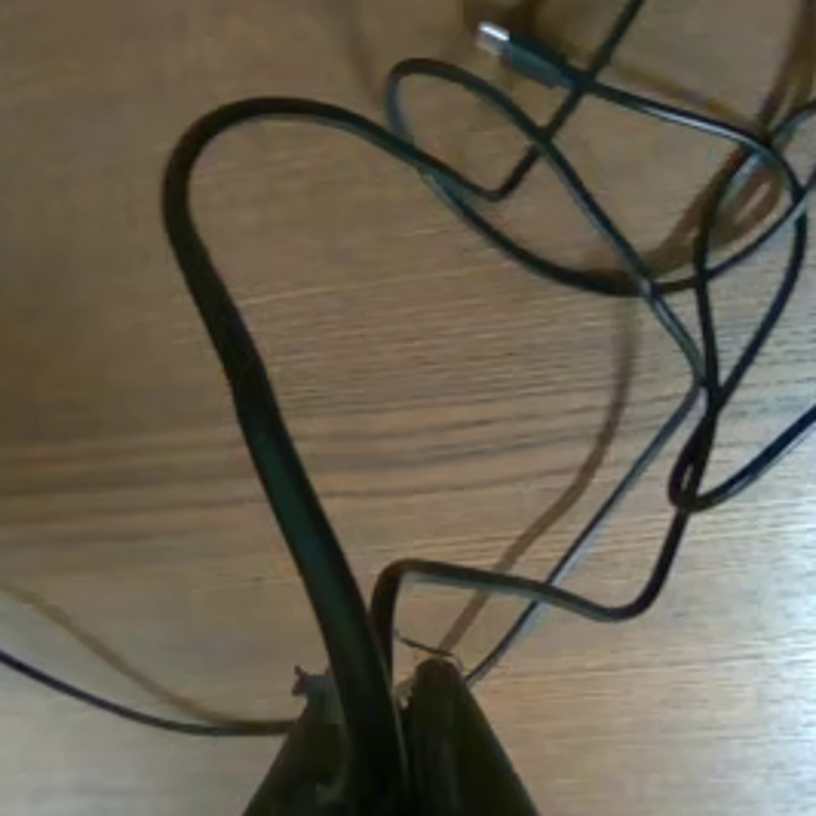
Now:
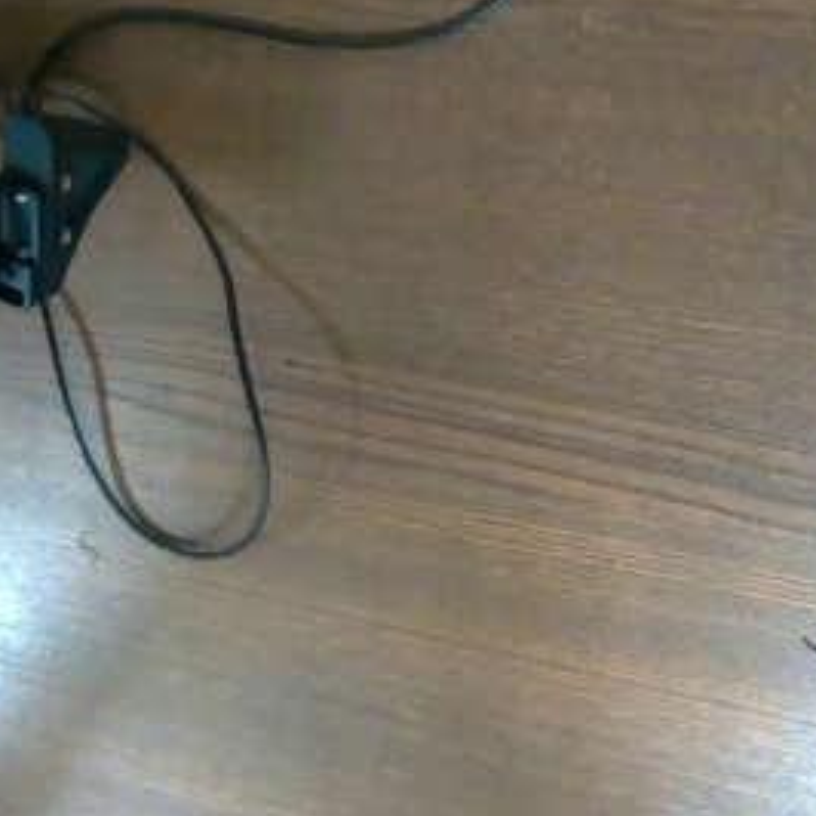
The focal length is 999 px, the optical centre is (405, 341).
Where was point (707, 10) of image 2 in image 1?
out of view
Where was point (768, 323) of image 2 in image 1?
[312, 281]
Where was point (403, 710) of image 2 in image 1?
[120, 783]
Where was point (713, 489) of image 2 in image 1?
[328, 476]
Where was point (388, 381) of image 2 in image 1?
out of view
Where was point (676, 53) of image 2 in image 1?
out of view
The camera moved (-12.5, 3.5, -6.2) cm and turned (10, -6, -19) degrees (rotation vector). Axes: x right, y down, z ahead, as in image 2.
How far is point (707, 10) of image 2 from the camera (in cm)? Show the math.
Match in image 1: out of view, so can't triangulate
Depth by eye ≈ 34.0 cm
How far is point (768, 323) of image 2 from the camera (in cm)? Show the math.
Match in image 1: (312, 281)
Lens distortion: small
Without the rotation = (312, 281) rotated by (-10, 6, 19) degrees = (411, 443)
Shift in x = 411 - 768 = -357 px
Pixels from centre = 411 - 405 = 6 px
Depth = (focal length × move right - pixels from centre × move ahead) / shift = (999 × (-12.5) - 6 × (-6.2)) / (-357) = (-12487.5 - (-37.2)) / (-357) = -12450.3 / (-357) = 34.9 cm
